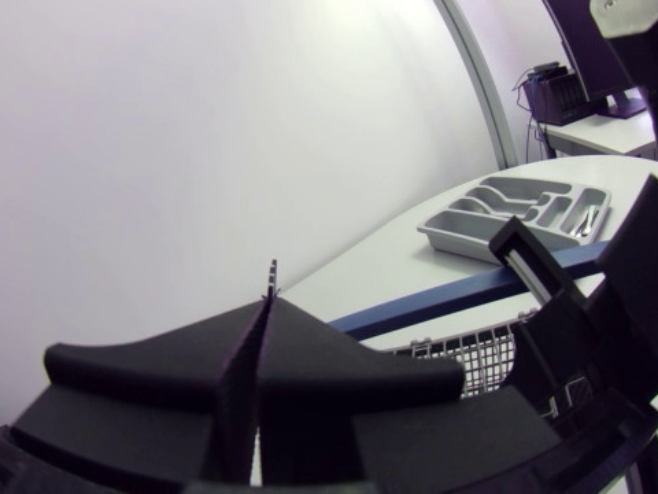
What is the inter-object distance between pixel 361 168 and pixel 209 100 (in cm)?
44.8

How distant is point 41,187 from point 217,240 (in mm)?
437

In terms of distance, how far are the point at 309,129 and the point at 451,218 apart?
0.42 meters

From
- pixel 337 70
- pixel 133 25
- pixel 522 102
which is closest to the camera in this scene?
pixel 133 25

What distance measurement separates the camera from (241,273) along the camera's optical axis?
0.71 m

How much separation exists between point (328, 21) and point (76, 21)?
71.4 centimetres

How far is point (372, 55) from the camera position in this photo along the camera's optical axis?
844 millimetres

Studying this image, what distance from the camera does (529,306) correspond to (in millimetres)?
372

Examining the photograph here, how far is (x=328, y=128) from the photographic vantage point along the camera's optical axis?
79.0 centimetres

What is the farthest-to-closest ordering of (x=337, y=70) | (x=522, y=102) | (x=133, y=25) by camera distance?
1. (x=522, y=102)
2. (x=337, y=70)
3. (x=133, y=25)

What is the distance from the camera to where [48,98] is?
1.364 ft

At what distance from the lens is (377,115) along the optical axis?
2.859 feet

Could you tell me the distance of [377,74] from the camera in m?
0.86

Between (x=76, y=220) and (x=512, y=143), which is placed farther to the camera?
(x=512, y=143)

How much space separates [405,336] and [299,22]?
2.711 ft

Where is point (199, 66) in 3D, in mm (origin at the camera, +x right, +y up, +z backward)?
(-294, 426, -596)

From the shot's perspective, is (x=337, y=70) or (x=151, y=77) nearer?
(x=151, y=77)

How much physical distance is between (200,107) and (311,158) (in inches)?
12.09

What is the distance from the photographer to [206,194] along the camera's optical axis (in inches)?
25.59

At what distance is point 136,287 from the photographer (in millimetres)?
589

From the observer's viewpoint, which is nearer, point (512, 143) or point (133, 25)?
point (133, 25)

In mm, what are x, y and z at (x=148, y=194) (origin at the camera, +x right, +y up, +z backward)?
(-387, 111, -583)

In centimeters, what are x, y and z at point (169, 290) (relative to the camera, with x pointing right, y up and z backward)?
(-35.5, -10.3, -62.9)
